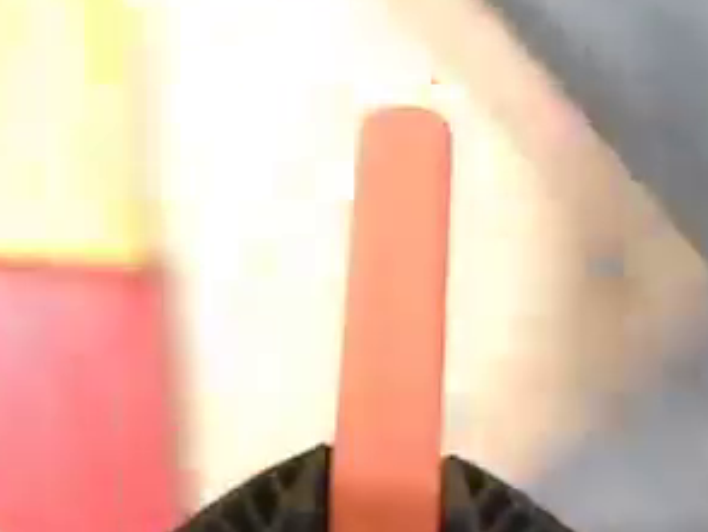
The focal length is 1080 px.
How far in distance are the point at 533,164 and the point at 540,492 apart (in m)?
0.06

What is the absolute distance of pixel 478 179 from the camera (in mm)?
161

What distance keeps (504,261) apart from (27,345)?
7.2 cm

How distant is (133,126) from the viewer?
0.524 feet

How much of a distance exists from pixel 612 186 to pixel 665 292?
0.02m

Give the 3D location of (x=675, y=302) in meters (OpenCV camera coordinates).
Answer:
(0.050, 0.006, 0.166)

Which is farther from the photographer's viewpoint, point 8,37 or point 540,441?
point 540,441

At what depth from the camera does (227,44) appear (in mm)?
158

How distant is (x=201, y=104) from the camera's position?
16.0cm

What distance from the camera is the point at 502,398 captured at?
170mm

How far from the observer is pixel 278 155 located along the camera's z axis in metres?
0.16

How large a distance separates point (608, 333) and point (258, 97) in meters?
0.06

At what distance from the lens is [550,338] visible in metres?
0.17

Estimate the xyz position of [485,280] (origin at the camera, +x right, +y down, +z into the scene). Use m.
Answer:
(0.020, 0.002, 0.165)

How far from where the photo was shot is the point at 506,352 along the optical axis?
0.550 feet

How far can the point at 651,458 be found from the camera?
17.5 cm

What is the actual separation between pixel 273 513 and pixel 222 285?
0.06 metres

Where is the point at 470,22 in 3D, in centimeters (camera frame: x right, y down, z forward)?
(1.7, -3.5, 15.5)

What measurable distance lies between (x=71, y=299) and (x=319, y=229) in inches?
1.48
